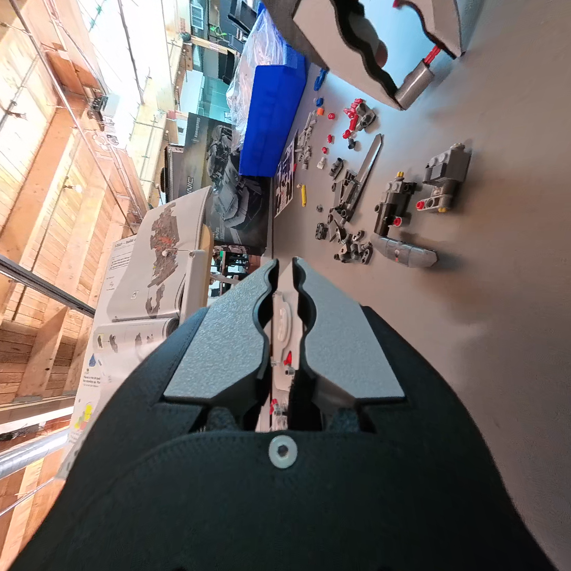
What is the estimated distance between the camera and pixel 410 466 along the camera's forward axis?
0.05 meters

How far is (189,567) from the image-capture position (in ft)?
0.12

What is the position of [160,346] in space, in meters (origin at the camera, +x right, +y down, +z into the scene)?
(-0.041, 0.020, 0.078)

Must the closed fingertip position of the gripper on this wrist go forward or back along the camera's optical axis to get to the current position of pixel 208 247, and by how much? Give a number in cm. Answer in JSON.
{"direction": "forward", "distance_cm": 24.4}

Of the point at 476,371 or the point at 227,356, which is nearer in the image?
the point at 227,356

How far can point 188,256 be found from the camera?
1.240ft

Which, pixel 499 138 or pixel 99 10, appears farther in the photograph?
pixel 99 10

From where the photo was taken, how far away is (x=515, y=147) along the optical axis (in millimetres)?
120

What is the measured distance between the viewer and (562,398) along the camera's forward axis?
96 mm

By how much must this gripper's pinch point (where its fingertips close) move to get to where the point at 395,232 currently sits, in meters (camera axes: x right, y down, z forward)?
(0.090, -0.028, 0.044)

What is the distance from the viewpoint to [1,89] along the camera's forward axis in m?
2.76

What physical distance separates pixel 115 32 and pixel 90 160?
2.21 metres

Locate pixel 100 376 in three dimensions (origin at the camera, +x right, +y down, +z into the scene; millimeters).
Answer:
(-322, 159, 417)

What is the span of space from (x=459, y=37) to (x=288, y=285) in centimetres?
35.7

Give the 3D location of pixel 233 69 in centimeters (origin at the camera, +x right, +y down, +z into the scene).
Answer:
(-45.1, -186.5, 207.0)

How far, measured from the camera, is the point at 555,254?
102 millimetres

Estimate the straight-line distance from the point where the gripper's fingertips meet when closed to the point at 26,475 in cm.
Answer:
532.0

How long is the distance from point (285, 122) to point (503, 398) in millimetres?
621

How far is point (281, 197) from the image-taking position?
589 mm

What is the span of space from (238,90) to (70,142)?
467.9 centimetres

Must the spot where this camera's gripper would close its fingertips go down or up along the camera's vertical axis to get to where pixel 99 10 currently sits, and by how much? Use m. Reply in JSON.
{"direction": "up", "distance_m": 4.363}

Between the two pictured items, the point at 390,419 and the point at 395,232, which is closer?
the point at 390,419

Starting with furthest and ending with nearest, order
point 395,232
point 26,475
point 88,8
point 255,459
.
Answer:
point 88,8
point 26,475
point 395,232
point 255,459

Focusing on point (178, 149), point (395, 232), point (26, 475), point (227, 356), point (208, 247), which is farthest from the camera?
point (26, 475)

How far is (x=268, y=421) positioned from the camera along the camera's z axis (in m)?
0.51

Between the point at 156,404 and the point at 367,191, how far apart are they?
24.6cm

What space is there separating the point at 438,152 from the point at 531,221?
8.2 cm
